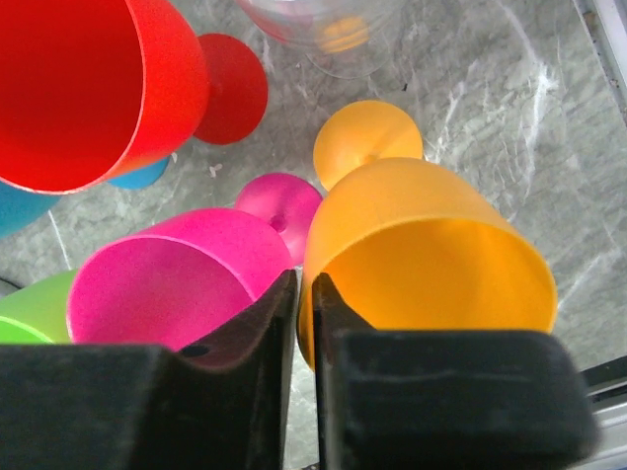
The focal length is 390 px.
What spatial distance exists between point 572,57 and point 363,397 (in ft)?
0.940

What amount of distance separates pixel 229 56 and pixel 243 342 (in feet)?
0.780

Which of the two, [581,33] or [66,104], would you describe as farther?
[581,33]

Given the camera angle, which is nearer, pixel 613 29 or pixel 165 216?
pixel 613 29

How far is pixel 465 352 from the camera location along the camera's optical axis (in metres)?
0.033

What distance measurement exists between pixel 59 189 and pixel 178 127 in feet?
0.156

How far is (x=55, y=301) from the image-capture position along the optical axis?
17.1cm

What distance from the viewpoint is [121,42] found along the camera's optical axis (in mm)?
182

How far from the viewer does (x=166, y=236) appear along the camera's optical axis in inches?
5.22

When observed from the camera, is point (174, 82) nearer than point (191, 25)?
Yes

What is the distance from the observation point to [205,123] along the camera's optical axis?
28.1 centimetres

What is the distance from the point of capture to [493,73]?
9.70 inches

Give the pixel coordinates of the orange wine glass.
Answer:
(431, 245)

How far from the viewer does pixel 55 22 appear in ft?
0.512

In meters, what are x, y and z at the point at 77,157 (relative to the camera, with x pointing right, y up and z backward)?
(-0.098, 0.032, -0.162)

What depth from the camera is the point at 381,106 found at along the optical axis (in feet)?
0.838

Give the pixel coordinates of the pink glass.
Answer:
(156,283)

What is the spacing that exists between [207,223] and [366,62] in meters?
0.171

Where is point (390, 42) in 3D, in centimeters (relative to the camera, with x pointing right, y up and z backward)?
(5.0, 12.6, -25.1)
